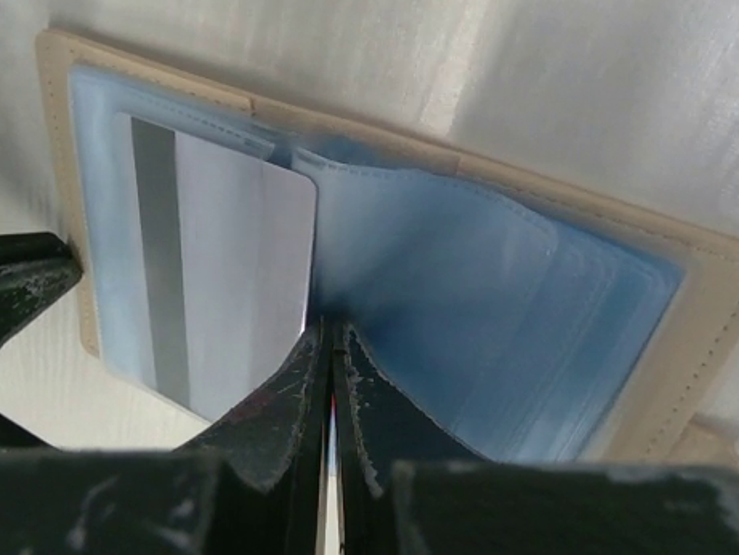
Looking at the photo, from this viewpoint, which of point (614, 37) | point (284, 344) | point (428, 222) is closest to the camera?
point (614, 37)

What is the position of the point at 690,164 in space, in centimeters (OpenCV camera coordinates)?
(5.3, -1.9, 10.3)

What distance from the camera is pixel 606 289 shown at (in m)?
0.115

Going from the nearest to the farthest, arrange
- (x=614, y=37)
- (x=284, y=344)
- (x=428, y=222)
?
(x=614, y=37) < (x=428, y=222) < (x=284, y=344)

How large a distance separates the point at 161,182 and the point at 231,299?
0.033 m

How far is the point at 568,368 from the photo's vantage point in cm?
12.6

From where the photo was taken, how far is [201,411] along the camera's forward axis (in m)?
0.184

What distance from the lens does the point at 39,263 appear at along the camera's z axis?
0.166 m

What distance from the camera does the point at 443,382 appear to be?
5.43 inches

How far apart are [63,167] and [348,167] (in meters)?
0.086

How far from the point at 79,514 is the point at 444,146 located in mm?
98

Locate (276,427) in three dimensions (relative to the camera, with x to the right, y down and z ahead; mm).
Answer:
(-12, 20, 85)

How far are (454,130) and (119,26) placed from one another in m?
0.077

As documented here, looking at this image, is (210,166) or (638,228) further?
(210,166)

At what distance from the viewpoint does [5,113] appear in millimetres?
160

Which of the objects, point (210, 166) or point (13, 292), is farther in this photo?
point (13, 292)

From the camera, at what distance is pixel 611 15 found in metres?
0.096

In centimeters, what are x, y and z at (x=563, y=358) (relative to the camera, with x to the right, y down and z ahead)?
(3.8, 1.6, 12.6)

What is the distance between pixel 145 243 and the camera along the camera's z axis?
0.157 metres

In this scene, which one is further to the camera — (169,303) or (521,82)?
(169,303)

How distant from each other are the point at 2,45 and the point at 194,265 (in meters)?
0.072

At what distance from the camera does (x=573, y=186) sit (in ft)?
0.369

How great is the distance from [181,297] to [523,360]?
0.283 ft
